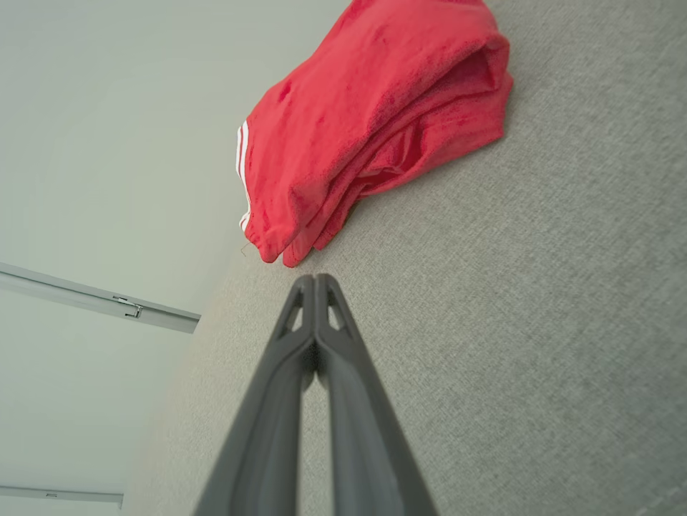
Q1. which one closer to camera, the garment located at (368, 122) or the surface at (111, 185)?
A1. The garment located at (368, 122).

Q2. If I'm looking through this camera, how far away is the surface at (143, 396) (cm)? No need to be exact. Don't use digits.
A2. Ninety-eight centimetres.

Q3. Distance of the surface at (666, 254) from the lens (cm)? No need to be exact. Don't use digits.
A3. Twelve centimetres.

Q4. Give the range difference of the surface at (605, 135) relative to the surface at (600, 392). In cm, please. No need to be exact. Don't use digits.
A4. Two centimetres.

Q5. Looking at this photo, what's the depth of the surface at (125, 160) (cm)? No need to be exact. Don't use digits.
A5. Sixty-three centimetres.

